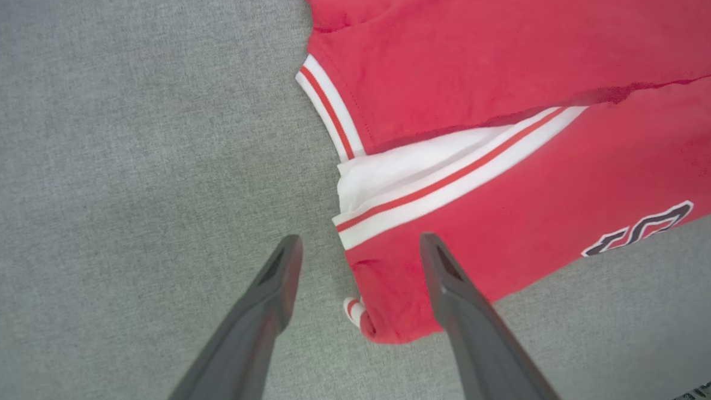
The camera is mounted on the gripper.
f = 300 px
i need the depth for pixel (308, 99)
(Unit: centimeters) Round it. Looks like 16 cm.
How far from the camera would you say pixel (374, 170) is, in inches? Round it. It's about 6 in away.
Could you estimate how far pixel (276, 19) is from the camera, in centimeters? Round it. 16 cm.
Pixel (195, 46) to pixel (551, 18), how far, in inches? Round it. Close to 8 in.
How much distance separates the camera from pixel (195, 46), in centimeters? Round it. Estimated at 16 cm.
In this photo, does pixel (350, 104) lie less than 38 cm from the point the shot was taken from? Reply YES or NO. YES
